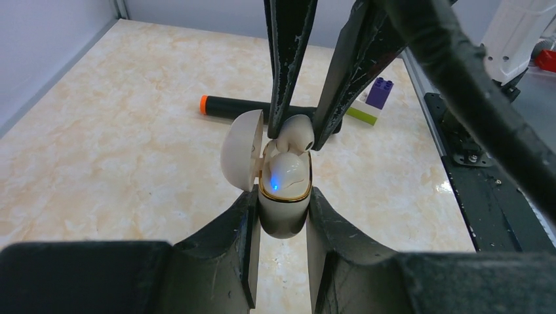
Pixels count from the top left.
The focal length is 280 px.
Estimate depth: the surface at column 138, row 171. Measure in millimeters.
It's 411 mm away.

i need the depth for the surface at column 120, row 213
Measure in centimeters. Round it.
About 37 cm.

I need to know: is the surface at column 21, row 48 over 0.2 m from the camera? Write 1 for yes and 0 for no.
1

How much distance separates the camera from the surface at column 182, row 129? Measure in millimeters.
Depth: 473 mm.

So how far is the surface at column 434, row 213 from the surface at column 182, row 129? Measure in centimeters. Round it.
Somewhere around 42 cm.

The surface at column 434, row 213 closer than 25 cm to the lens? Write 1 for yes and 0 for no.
0

